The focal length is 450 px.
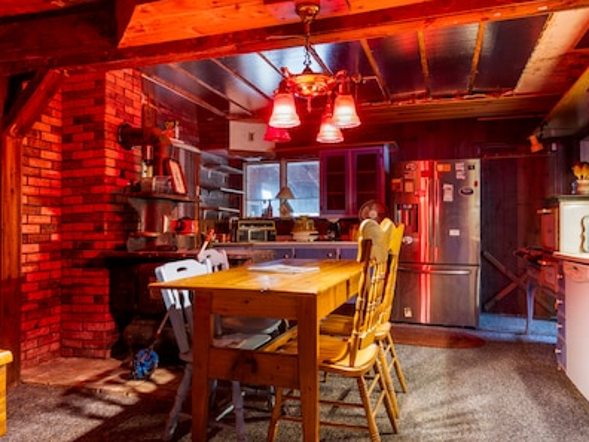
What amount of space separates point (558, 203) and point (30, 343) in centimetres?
430

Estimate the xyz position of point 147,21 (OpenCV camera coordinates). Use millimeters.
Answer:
(-828, -1128, 2560)

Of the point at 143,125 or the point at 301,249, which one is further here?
the point at 301,249

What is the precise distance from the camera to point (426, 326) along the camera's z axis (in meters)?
5.11

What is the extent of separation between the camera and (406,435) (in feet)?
7.71

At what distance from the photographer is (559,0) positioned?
2.21 metres

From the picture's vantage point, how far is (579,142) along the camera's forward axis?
212 inches

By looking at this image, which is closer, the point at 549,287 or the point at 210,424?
the point at 210,424

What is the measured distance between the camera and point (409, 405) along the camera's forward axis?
2741 millimetres

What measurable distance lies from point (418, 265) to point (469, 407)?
2.61m

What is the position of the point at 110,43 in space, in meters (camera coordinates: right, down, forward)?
(-1.18, -1.13, 2.90)

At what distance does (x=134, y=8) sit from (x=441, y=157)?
4.36 metres

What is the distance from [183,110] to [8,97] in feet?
7.54

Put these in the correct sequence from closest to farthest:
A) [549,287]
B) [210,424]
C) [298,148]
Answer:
1. [210,424]
2. [549,287]
3. [298,148]

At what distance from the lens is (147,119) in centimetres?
447

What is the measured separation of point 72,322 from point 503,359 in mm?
3625

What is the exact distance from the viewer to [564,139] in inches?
215

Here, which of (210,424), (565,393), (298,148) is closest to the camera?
(210,424)

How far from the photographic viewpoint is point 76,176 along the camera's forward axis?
391 centimetres

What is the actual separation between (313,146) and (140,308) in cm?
319

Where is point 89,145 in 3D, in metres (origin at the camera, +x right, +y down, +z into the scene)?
(-1.74, -0.65, 3.87)

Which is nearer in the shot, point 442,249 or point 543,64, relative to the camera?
point 543,64

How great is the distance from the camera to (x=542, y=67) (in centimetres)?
392
